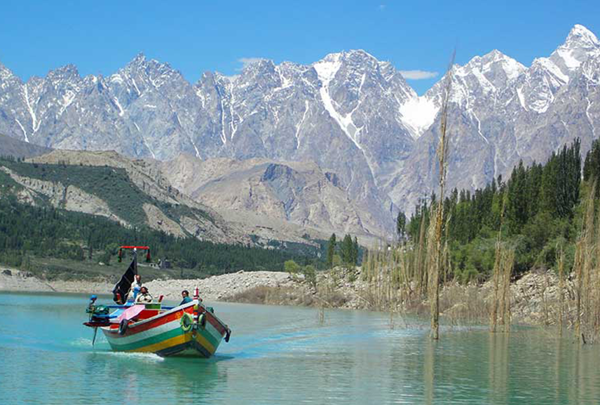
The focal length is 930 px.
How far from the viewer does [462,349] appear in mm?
55250

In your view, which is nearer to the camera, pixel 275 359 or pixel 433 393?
pixel 433 393

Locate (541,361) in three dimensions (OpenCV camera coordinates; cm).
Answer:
(1295, 855, 4994)

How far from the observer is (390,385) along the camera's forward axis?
39812 mm

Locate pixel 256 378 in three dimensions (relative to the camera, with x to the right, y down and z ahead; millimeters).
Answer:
(-1922, 7736, 40875)

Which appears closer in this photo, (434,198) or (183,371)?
(183,371)

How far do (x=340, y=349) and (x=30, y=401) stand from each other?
2645cm

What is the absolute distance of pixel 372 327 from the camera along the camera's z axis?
7800 centimetres

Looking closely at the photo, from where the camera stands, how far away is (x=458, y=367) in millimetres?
46500

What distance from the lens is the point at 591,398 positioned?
37.1 meters

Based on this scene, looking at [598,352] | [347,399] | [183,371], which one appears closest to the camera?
[347,399]

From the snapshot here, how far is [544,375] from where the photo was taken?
144 ft

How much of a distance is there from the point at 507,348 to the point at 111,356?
79.4ft

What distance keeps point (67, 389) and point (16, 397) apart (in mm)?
2557

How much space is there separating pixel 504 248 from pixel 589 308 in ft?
57.4

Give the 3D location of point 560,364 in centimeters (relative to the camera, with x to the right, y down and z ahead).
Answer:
(1359, 843, 4859)

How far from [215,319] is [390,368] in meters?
8.99

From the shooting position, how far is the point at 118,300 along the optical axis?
54062 mm

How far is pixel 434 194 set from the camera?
69375 millimetres

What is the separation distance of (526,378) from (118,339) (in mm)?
20638

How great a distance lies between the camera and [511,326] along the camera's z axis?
7788 cm

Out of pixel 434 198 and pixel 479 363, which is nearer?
pixel 479 363

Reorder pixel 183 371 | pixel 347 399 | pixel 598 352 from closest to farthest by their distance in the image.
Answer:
pixel 347 399, pixel 183 371, pixel 598 352
